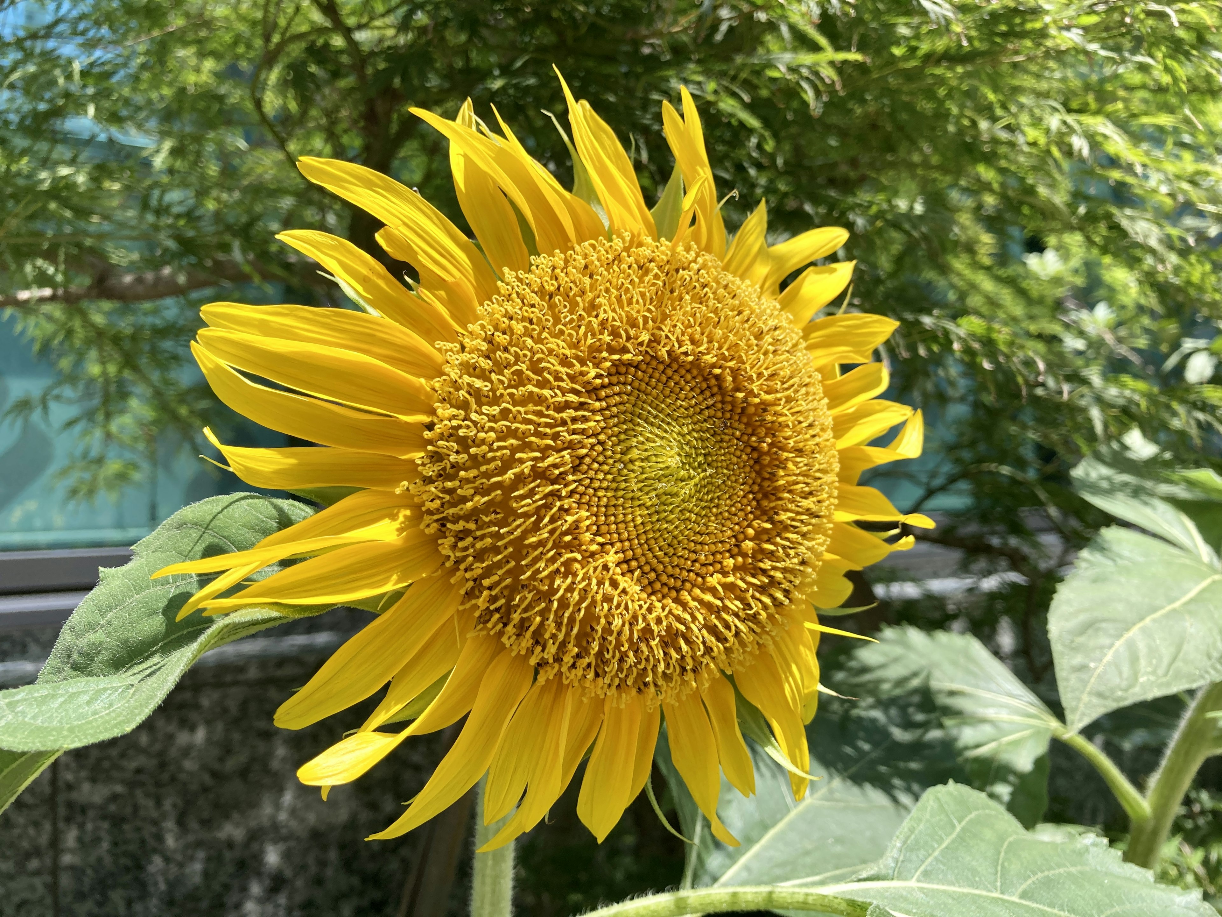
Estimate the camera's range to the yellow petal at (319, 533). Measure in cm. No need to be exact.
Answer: Approximately 26 cm
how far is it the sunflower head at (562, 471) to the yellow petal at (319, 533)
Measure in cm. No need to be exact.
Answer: Approximately 7 cm
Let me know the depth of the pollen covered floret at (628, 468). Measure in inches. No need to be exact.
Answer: Approximately 11 in
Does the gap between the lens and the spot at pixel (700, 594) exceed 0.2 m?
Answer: Yes
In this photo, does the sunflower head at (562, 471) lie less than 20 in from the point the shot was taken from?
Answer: Yes
